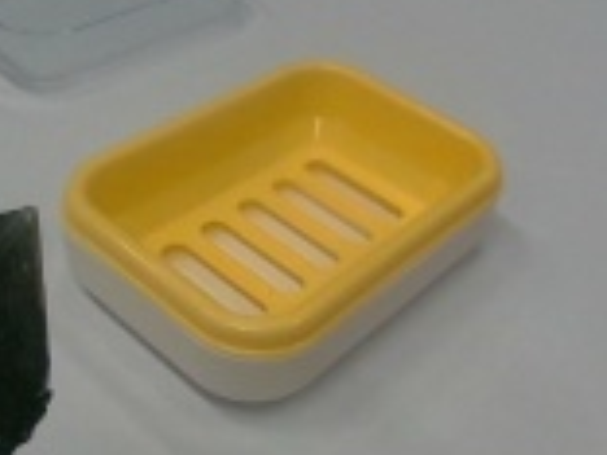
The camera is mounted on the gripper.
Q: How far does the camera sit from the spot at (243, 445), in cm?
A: 23.1
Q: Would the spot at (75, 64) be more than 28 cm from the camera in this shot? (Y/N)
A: Y
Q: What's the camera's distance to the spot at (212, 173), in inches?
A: 11.5
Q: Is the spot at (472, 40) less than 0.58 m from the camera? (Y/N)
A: Y
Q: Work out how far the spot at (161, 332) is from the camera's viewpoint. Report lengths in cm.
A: 23.3
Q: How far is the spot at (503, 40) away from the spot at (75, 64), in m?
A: 0.209
